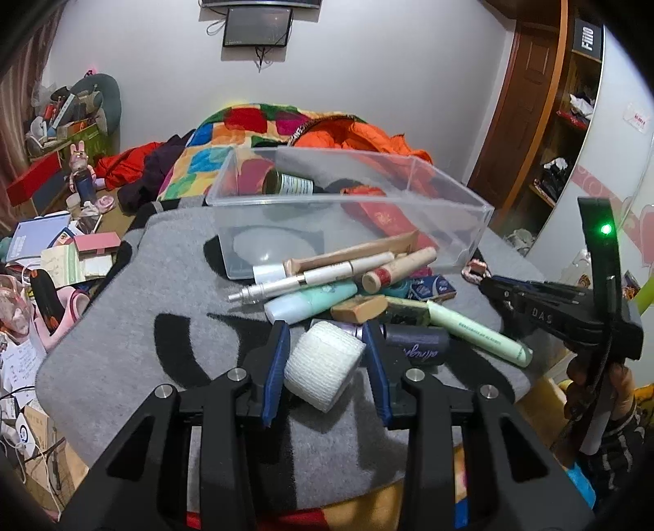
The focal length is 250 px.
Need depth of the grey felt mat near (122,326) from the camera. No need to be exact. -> approx. 139 millimetres
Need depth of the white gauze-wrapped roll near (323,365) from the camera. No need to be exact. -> approx. 101 millimetres
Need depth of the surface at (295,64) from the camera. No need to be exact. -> approx. 1262 millimetres
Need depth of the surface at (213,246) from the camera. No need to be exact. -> approx. 228 millimetres
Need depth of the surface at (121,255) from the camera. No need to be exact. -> approx. 222 millimetres
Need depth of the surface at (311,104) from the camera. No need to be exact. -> approx. 1511 millimetres
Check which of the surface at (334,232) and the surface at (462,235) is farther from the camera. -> the surface at (462,235)
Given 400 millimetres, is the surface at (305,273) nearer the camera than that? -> yes
